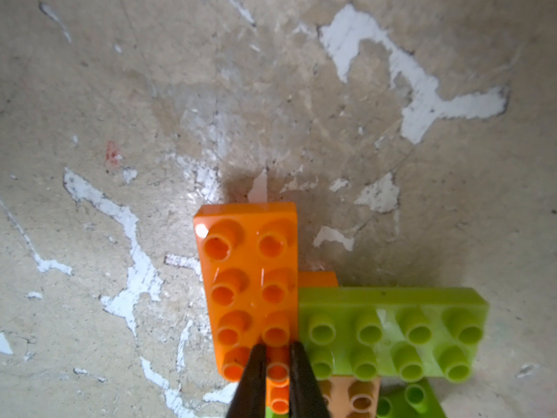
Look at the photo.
Q1. If the orange brick @ (245, 234) were pushed sideways until it fit snugly against the lime brick @ (409, 334), which way would it travel in the photo, left or right?
A1. right

Q2. Cutting the photo along a vertical line between the lime brick @ (409, 334) and the orange brick @ (245, 234), which half, right or left, would the orange brick @ (245, 234) end up in?
A2. left

Q3. If a loop walks image rows from top to bottom, which of the lime brick @ (409, 334) or the orange brick @ (245, 234) does it hit last?
A3. the lime brick

